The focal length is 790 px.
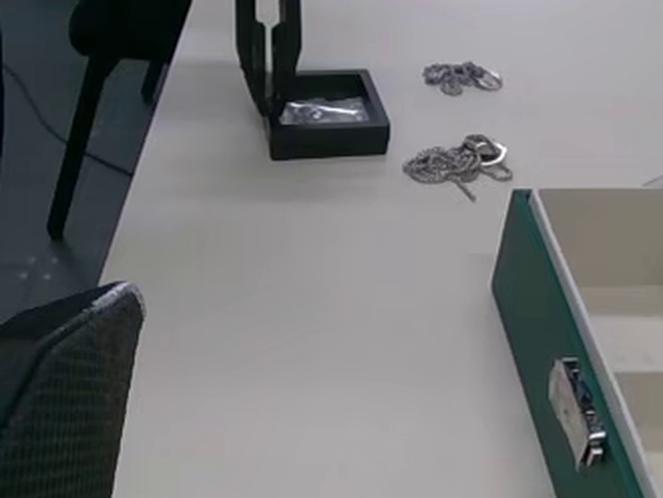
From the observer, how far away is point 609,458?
234mm

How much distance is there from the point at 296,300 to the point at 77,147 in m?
1.006

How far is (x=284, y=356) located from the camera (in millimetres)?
332

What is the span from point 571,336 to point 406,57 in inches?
12.44

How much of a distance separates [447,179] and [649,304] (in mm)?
131

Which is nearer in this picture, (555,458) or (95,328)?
(95,328)

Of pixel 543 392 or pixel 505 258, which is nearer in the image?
pixel 543 392

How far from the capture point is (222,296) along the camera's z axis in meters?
0.358

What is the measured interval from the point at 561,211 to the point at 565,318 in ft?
0.249

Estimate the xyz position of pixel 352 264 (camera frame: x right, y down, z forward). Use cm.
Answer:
(1.0, 0.8, 37.8)

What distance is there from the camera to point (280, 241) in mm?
389

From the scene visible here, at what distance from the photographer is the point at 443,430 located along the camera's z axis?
0.305 m

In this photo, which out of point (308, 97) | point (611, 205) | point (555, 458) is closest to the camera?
point (555, 458)

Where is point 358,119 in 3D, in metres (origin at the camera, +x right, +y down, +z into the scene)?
(0.016, -0.075, 0.459)

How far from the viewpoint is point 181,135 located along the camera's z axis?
0.454 metres

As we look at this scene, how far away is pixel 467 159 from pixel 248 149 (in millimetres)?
124

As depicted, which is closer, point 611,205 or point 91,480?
point 91,480

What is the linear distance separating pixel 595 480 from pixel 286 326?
0.488 feet

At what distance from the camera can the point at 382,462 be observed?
294 mm

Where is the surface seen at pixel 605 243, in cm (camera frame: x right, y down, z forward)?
(12.1, -0.2, 34.4)

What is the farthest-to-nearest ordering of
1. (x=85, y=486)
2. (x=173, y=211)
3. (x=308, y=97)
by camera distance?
(x=308, y=97) > (x=173, y=211) > (x=85, y=486)

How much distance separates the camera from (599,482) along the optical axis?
0.243 metres

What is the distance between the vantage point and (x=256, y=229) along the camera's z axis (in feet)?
1.297
